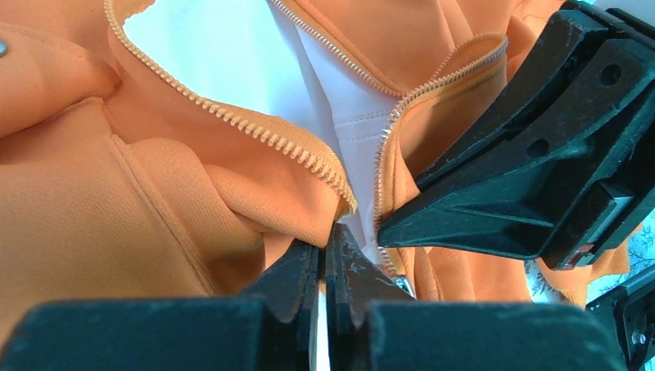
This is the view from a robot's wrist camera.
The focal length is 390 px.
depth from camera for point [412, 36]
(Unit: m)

0.224 metres

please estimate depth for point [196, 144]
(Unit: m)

0.145 metres

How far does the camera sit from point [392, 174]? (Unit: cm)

17.2 centimetres

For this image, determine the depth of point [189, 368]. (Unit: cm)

3.0 centimetres

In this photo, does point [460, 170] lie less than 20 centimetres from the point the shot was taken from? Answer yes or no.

yes

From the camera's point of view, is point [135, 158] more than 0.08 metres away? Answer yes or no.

yes

